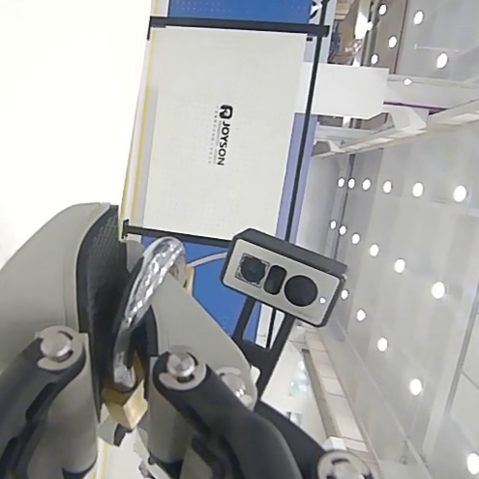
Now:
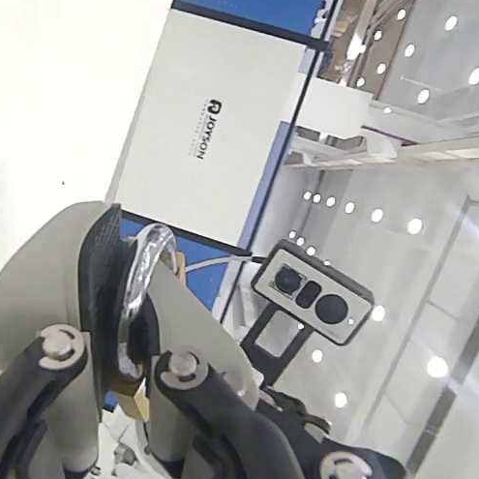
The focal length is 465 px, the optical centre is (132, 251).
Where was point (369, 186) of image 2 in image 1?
[404, 161]
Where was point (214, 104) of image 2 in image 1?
[225, 109]
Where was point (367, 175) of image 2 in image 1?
[400, 151]
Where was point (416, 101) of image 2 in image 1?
[436, 66]
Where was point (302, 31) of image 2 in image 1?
[301, 21]
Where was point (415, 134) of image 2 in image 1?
[441, 99]
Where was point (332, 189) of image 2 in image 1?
[366, 171]
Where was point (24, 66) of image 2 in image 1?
out of view
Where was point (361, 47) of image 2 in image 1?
[368, 25]
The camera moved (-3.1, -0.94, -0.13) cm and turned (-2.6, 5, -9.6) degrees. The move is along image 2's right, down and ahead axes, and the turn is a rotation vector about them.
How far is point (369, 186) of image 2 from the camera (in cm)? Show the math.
Same point in image 1: (404, 161)
Lens distortion: too large to triangulate
Depth by eye ≈ 744.1 cm
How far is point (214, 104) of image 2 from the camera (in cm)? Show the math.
Same point in image 1: (225, 109)
Lens distortion: small
With the camera's turn undone = (225, 109) rotated by (2.6, -5, 9.6) degrees = (209, 102)
Disparity in x = 209 − 214 = -5 px, too small to triangulate
Depth by eye ≈ 313.7 cm
